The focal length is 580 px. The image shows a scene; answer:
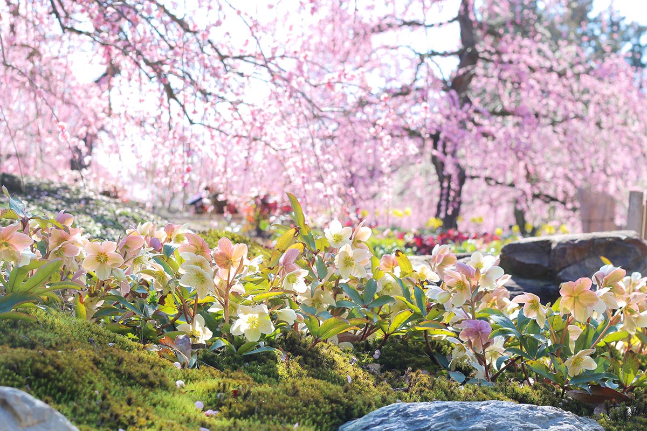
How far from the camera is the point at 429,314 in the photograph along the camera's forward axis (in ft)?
7.11

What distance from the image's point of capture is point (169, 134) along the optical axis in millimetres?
5156

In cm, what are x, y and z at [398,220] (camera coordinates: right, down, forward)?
(213, 15, 1644)

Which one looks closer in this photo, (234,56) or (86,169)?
(234,56)

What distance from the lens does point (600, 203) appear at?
270 inches

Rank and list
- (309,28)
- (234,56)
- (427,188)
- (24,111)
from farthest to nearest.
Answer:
1. (427,188)
2. (24,111)
3. (309,28)
4. (234,56)

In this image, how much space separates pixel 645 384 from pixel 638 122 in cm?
1138

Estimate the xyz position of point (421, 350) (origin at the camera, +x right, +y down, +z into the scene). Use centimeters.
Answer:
(39, 54, 229)

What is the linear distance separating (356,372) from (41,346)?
38.1 inches

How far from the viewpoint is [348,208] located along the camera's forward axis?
5941 mm

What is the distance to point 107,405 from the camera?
135 centimetres

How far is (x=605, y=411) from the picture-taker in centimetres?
189

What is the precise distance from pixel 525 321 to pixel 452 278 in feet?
0.96

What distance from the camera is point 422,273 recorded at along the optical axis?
7.71 ft

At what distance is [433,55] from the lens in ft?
33.3

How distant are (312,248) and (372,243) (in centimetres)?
405

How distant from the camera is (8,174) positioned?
5.86 meters

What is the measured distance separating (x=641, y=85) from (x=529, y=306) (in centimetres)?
1203

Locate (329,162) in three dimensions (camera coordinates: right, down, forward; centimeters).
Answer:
(8, -68, 735)

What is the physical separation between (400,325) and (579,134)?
10334 mm

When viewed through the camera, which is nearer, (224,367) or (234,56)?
(224,367)

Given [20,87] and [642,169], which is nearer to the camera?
[20,87]

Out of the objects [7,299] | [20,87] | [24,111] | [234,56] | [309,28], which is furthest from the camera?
[24,111]
